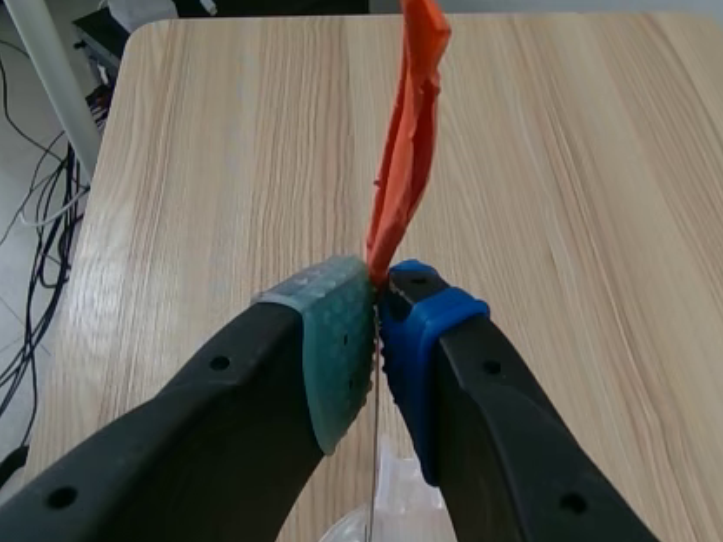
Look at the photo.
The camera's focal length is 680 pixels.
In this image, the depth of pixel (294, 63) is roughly 643 mm.
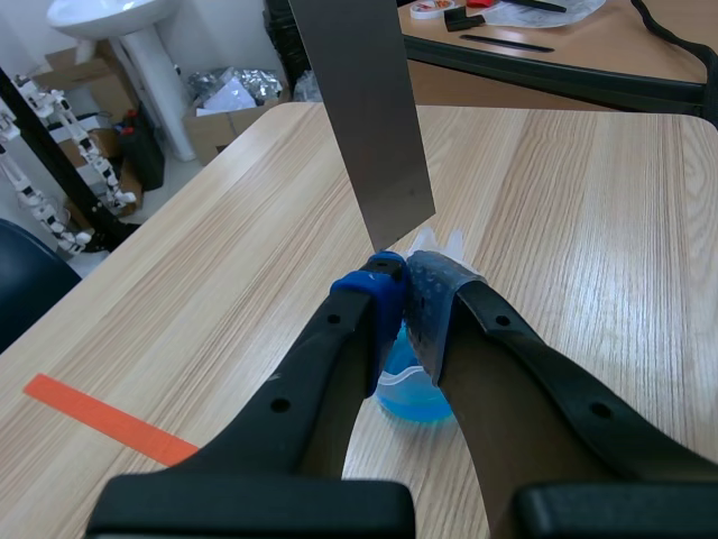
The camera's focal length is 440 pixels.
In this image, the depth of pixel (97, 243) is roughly 1881 mm.
